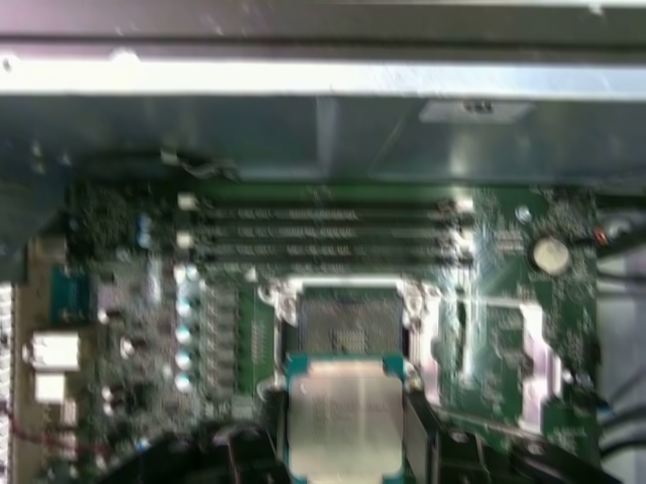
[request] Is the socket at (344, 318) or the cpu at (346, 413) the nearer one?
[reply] The cpu.
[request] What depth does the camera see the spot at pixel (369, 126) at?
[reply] 13.5 cm.
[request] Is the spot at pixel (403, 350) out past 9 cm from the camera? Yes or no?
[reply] Yes.
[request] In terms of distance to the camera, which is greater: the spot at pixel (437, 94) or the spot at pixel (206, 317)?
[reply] The spot at pixel (206, 317).
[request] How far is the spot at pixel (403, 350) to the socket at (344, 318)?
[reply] 3.7 cm.
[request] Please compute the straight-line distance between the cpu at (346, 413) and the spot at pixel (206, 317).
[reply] 10.9 cm.
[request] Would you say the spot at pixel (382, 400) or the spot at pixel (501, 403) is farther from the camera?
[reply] The spot at pixel (501, 403).
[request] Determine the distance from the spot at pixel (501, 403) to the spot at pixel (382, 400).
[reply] 11.6 cm.
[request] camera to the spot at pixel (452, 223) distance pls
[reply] 21.8 cm.
